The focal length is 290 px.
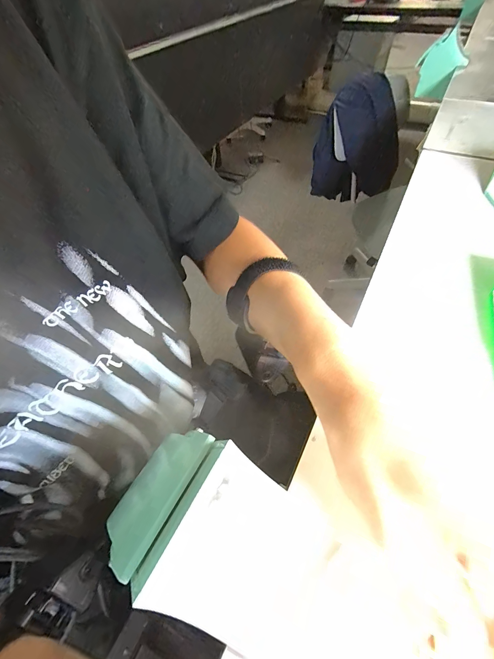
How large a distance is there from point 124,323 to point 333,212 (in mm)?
1873

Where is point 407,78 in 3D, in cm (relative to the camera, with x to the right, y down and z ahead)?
(48.3, -75.3, 87.8)

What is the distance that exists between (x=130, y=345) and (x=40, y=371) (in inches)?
2.69

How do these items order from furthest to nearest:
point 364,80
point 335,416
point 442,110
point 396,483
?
1. point 364,80
2. point 442,110
3. point 335,416
4. point 396,483

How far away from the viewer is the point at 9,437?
0.798ft

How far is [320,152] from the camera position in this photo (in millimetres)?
1103

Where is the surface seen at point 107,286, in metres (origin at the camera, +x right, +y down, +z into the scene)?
(-0.102, -0.032, 0.214)

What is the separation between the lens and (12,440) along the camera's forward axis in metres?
0.25

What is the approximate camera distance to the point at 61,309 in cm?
21.4

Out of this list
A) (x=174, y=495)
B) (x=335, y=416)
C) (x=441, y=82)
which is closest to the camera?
(x=335, y=416)

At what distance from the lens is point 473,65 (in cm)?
85.0

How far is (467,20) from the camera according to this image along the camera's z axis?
4.572ft

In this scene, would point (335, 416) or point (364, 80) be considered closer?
point (335, 416)

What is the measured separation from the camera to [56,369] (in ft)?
0.78

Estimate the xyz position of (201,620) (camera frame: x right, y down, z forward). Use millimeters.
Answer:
(-22, 144, 146)

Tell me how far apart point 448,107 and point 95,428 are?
0.84 meters

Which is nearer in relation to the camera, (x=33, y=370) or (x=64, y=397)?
(x=33, y=370)

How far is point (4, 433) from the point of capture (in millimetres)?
238

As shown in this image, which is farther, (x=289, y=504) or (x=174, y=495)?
(x=289, y=504)

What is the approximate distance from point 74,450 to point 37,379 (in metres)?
0.09

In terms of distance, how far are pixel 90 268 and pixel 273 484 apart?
0.19 m

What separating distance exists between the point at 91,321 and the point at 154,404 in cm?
11.0

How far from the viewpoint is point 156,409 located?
11.81 inches
